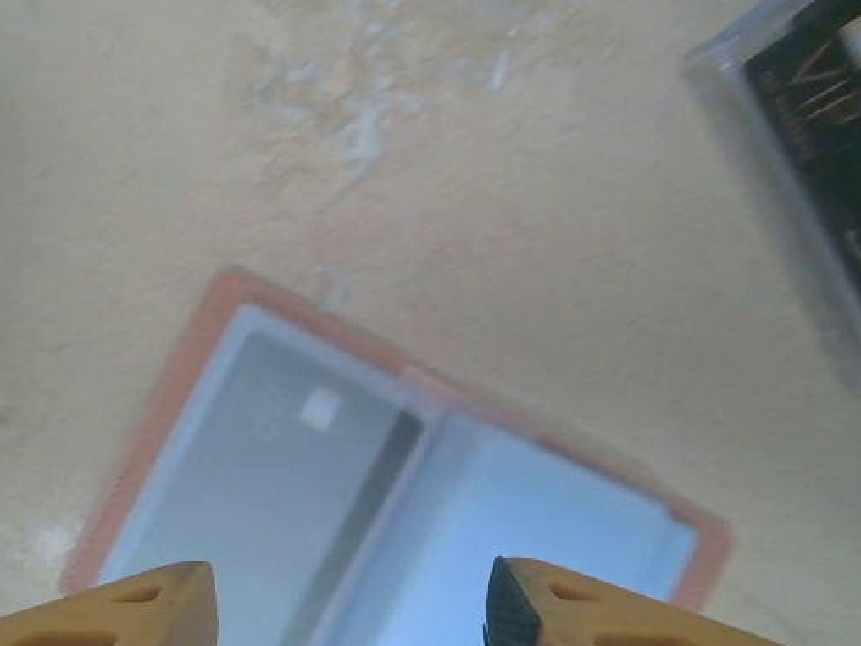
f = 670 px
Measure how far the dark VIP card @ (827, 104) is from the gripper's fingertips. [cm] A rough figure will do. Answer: Measured at the fingertips, my distance to the dark VIP card @ (827, 104) is 16 centimeters.
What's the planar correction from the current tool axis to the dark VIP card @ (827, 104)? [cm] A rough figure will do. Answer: To center the dark VIP card @ (827, 104) on the tool axis, the gripper moves 11 centimeters right and 5 centimeters up.
